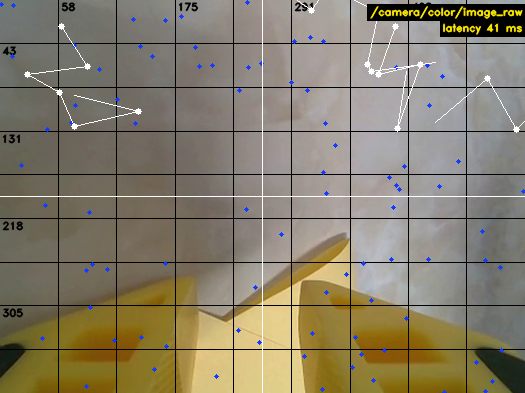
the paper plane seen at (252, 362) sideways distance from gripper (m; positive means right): 0.001
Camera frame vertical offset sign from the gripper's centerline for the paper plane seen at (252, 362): down
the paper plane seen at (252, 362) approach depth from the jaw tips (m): 0.006
